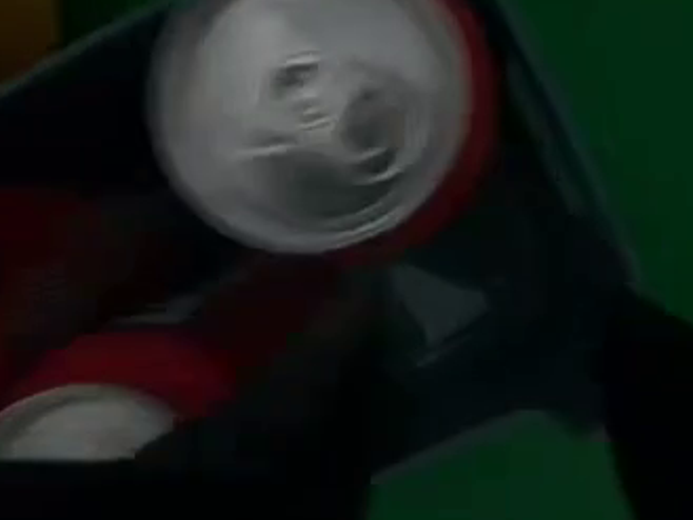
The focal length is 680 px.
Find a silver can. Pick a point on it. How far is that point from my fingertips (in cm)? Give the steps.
Where the fingertips would meet: at (471, 309), depth ~ 10.9 cm
Silver can: at (312, 55), depth ~ 12.1 cm
Ahead = object depth - fingertip depth = 12.1 - 10.9 = 1.2 cm
Right of the fingertips ~ -2.7 cm
Down from the fingertips ~ -4.3 cm
Total distance = sqrt(ahead**2 + right**2 + down**2) = sqrt(1.2**2 + (-2.7)**2 + (-4.3)**2) = 5.2 cm
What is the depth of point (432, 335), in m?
0.251
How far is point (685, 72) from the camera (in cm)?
24.2
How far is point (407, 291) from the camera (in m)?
0.250
